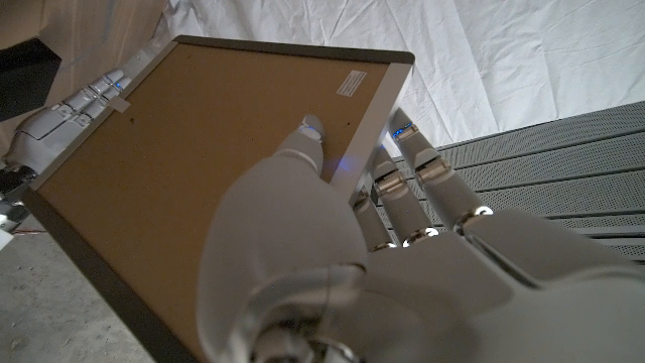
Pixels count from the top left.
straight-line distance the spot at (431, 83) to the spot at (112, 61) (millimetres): 921
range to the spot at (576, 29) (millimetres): 461
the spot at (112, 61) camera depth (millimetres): 644
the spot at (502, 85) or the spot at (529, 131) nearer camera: spot at (502, 85)
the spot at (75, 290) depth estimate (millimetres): 607
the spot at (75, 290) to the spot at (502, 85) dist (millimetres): 1249
